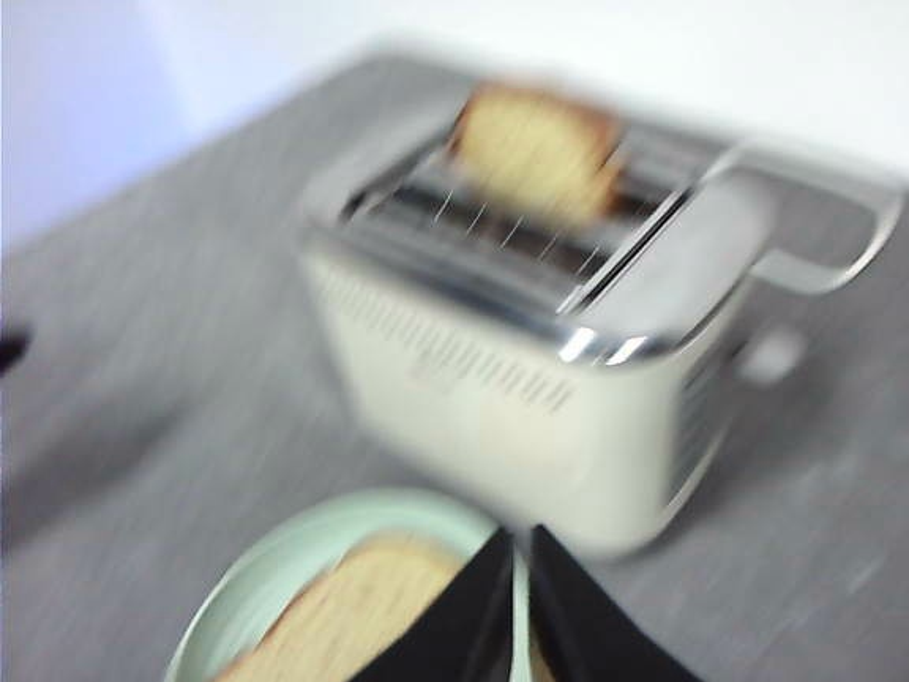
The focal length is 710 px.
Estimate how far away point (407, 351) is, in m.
0.392
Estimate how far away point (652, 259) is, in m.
0.340
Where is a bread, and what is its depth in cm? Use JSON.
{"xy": [534, 150], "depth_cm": 38.0}
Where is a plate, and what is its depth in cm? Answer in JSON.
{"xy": [261, 583], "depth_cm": 42.4}
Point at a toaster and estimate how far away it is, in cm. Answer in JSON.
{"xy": [553, 370], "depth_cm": 32.4}
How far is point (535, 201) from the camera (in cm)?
38.6
